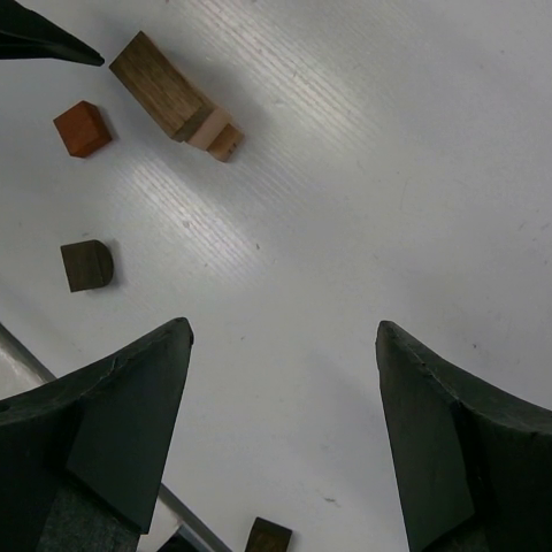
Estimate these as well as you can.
1. With 0.5 m more along my pointing direction, would I still be short of the reddish-orange wooden cube at pixel column 83, row 129? Reply YES or NO.
NO
2. Is the reddish-orange wooden cube at pixel column 83, row 129 on the gripper's right or left side?
left
3. What direction, left or right, puts the gripper in line with the dark brown wooden cube at pixel column 87, row 259?
left
4. Lateral shift needed to align the end effector with the dark block at pixel column 280, row 535?
left 0.008 m
